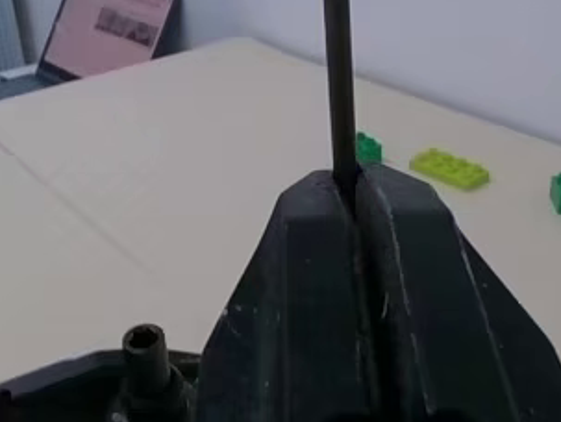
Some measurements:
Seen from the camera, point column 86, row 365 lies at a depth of 0.20m.
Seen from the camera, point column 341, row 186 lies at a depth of 0.09m.
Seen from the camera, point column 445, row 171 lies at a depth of 0.63m.
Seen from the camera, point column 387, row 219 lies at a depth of 0.08m.
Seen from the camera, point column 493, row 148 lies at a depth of 0.68m.
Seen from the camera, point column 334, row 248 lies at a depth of 0.07m.
